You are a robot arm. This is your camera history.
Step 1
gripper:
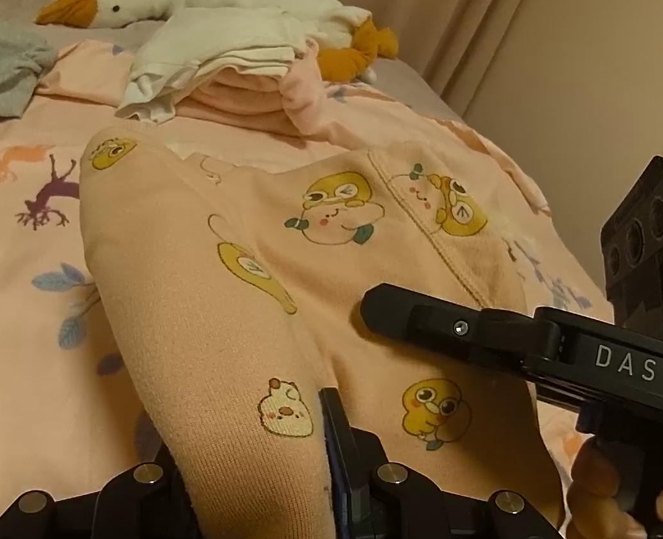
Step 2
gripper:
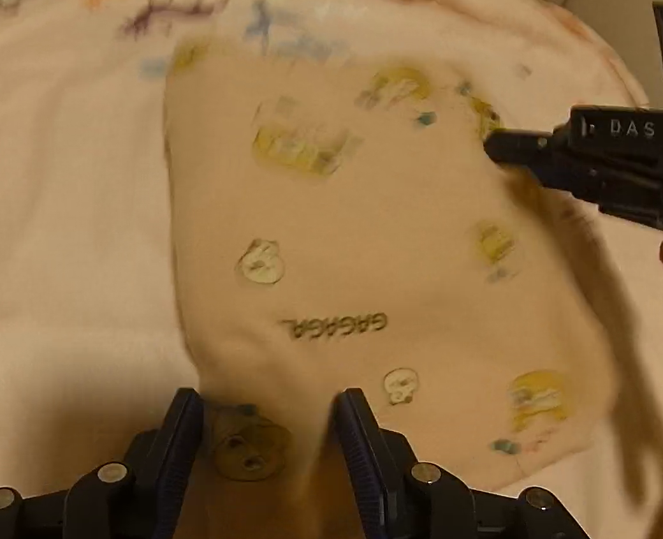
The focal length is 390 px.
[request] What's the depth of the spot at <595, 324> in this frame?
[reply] Depth: 17.1 cm.
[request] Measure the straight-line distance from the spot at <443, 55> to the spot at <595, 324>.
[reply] It's about 27.7 cm.
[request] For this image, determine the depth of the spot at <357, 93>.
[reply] 19.5 cm.
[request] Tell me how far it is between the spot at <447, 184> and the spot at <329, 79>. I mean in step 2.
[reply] roughly 8.6 cm
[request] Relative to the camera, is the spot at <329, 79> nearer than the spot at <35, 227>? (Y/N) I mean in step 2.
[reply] N
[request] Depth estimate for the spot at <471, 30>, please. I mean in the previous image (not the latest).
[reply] Approximately 124.8 cm.
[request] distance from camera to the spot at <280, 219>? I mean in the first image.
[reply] It's 16.8 cm away.
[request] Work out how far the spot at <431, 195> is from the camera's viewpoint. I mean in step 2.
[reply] 17.2 cm from the camera.
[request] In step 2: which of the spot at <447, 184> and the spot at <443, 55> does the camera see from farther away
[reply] Probably the spot at <443, 55>.
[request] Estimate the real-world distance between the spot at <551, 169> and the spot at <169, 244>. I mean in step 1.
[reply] Estimated: 137.1 cm.
